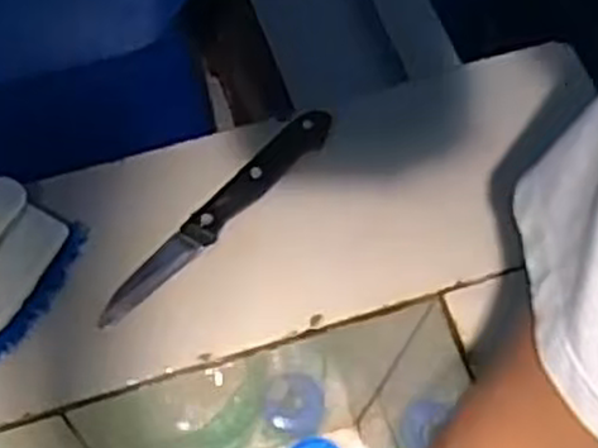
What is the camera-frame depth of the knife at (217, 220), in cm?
52.7
